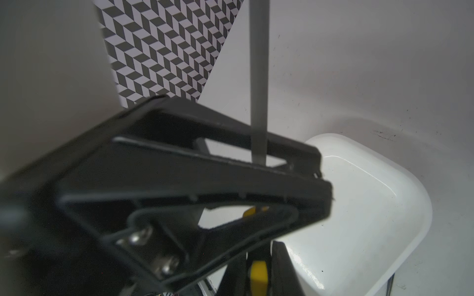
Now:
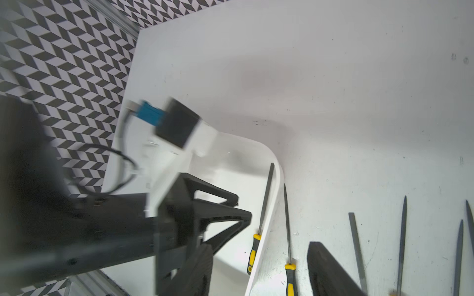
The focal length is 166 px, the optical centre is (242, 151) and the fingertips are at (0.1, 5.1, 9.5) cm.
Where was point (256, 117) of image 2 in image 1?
[383, 127]
